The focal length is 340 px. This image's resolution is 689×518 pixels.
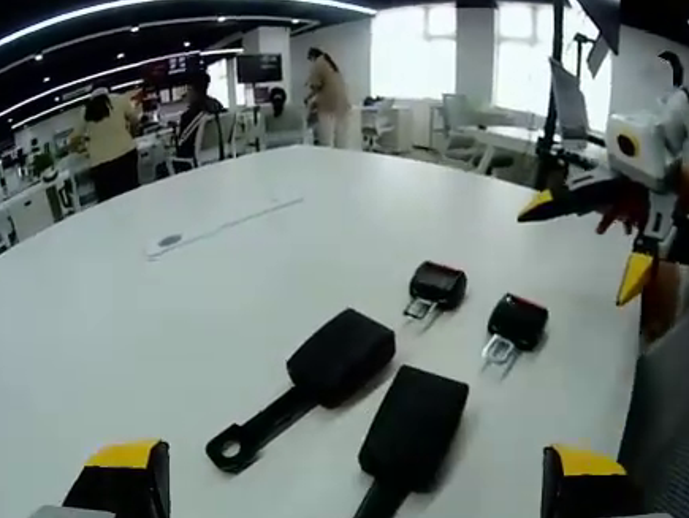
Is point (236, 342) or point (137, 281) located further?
point (137, 281)

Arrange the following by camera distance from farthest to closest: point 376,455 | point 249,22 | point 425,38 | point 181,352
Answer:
point 249,22 → point 425,38 → point 181,352 → point 376,455

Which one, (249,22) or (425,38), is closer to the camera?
(425,38)

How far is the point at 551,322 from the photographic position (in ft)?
0.948

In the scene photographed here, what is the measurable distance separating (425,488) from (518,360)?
14.3cm

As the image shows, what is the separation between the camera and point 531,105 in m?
3.082

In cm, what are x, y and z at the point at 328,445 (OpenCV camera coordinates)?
(-1.1, 12.4, 19.8)

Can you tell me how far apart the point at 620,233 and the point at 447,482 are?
1.903 ft

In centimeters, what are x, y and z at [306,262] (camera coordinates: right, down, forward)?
(-4.7, 0.4, 41.7)

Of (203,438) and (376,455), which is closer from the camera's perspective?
(376,455)

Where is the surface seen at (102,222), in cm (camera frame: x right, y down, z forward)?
(-58.6, -9.9, 65.7)

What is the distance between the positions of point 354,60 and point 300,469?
5516mm

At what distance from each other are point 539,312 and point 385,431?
180 millimetres

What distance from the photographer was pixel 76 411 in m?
0.209

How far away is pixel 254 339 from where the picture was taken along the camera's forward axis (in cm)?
29.5

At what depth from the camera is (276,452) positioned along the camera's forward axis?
19.4 centimetres

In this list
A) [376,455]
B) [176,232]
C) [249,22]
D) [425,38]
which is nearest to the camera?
[376,455]

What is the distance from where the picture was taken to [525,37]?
9.252 feet

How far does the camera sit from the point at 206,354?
0.281m

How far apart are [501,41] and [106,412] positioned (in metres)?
4.432

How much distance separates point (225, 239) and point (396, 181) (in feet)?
1.311

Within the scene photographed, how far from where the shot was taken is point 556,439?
178 mm

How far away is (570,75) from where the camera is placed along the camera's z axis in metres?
0.690
